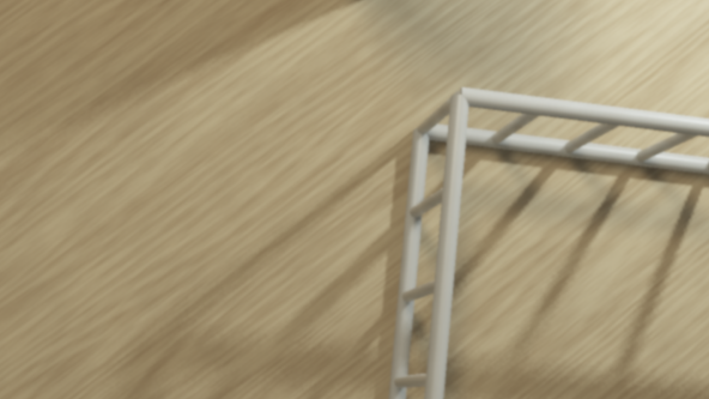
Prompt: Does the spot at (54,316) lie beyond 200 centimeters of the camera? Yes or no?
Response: no

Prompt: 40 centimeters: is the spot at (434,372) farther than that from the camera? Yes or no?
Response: yes

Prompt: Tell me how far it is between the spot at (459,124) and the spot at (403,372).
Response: 16.8 centimeters

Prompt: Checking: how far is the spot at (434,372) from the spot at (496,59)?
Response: 23.7 centimeters

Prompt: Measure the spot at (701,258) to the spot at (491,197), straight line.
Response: 13.7 centimeters

